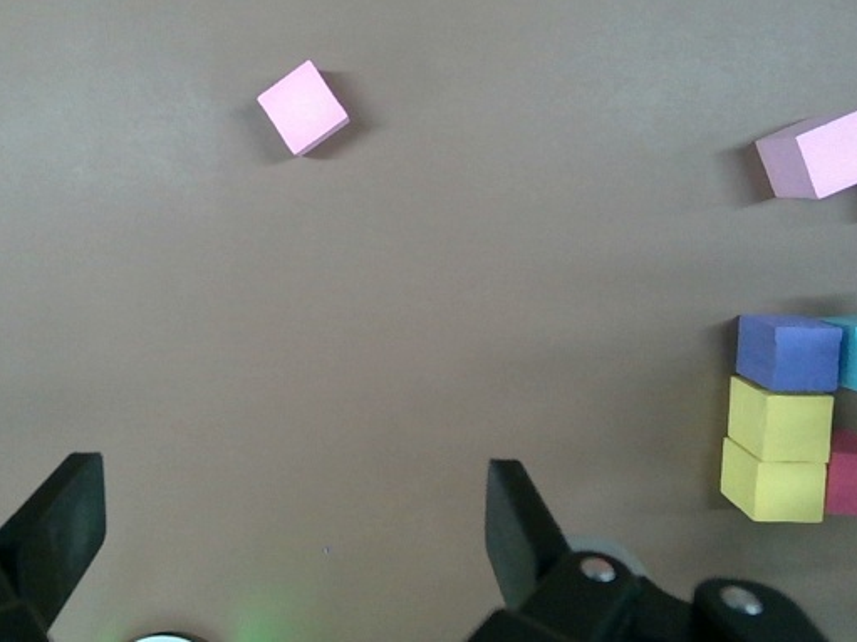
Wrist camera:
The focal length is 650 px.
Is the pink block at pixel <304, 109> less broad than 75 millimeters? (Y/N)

Y

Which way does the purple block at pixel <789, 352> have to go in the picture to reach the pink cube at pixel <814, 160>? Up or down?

up

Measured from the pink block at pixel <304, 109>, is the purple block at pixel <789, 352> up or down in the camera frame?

down

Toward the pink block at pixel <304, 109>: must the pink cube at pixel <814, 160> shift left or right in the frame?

left

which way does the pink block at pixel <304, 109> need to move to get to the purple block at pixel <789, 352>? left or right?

right

